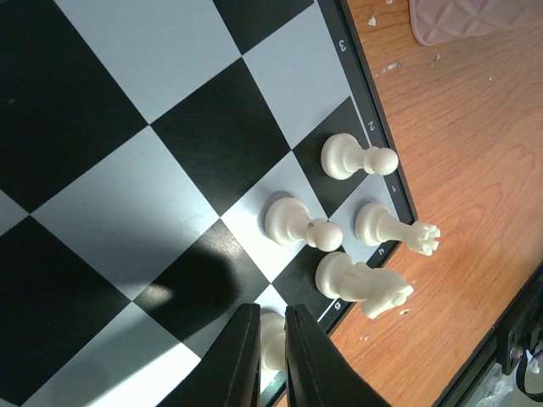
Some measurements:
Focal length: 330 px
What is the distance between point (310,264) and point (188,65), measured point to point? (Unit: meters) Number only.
0.076

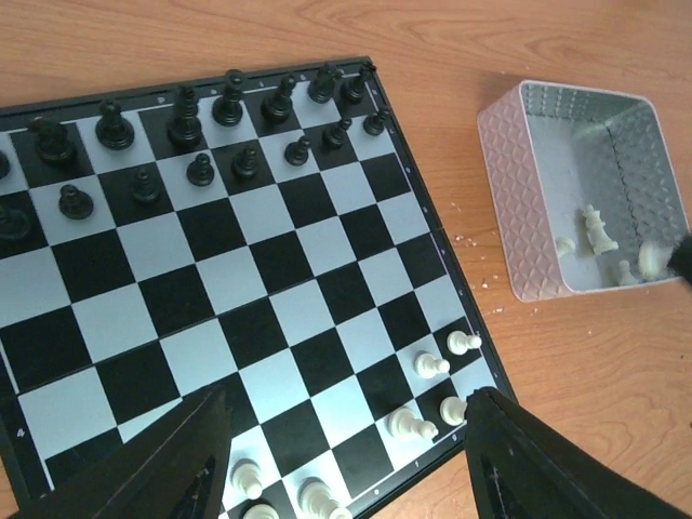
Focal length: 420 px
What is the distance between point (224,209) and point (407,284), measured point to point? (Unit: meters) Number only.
0.128

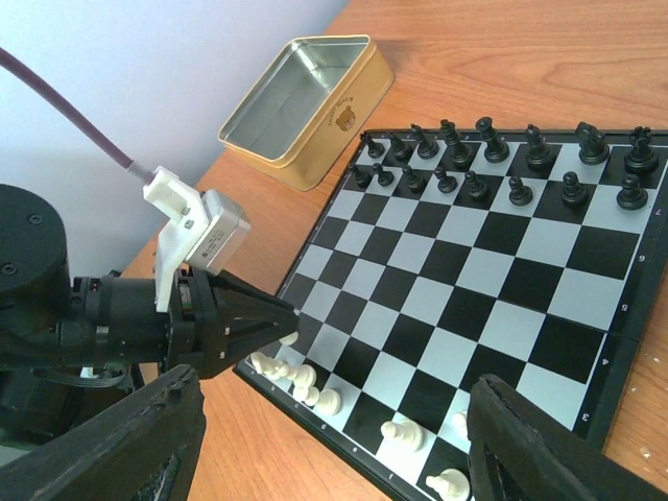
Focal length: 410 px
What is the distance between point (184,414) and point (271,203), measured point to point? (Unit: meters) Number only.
0.432

